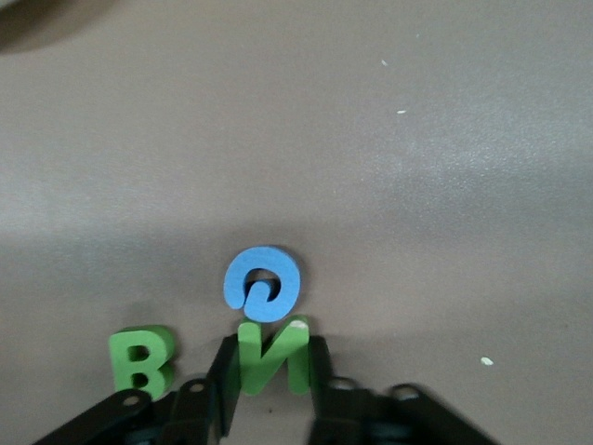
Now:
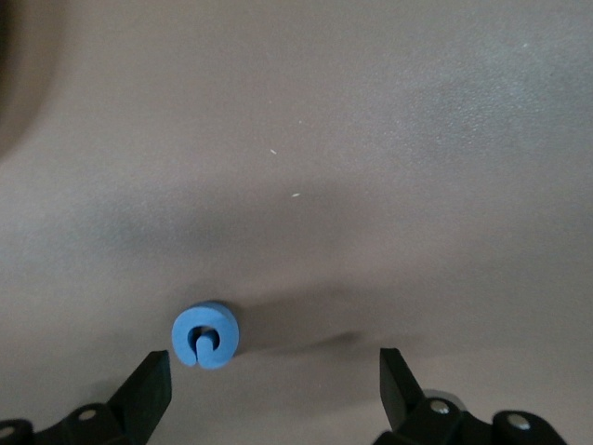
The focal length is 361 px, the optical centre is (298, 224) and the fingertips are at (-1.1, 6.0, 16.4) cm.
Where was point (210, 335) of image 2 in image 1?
[269, 284]
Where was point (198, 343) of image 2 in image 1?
[253, 288]
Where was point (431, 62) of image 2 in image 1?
out of view
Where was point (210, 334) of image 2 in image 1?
[269, 283]
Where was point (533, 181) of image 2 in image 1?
out of view
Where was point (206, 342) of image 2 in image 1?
[263, 289]
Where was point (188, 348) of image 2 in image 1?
[240, 288]
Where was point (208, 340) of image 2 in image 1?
[266, 288]
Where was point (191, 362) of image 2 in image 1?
[237, 305]
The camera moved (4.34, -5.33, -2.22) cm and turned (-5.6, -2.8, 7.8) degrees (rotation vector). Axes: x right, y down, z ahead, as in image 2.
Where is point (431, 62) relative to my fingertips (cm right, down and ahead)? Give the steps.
Match in image 1: out of view, so can't triangulate
Estimated depth ≈ 15.1 cm
Right of the camera = (x - centre x) × depth / focal length = (431 - 298) × 15.1 / 361 = 5.6 cm
Down from the camera = (y - centre y) × depth / focal length = (62 - 224) × 15.1 / 361 = -6.8 cm
From the fingertips = (right, down, depth) - fingertips = (5.6, -6.8, 15.1) - (-1.1, 6.0, 16.4) = (6.7, -12.8, -1.3) cm
Is that point where the fingertips would close? no
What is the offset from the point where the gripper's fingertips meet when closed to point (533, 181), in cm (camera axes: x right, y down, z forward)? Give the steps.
Match in image 1: out of view, so can't triangulate
Estimated depth ≈ 15.4 cm
Right of the camera = (x - centre x) × depth / focal length = (533 - 298) × 15.4 / 361 = 10.0 cm
Down from the camera = (y - centre y) × depth / focal length = (181 - 224) × 15.4 / 361 = -1.8 cm
From the fingertips = (right, down, depth) - fingertips = (10.0, -1.8, 15.4) - (-1.1, 6.0, 16.4) = (11.1, -7.8, -1.0) cm
Is that point where the fingertips would close? no
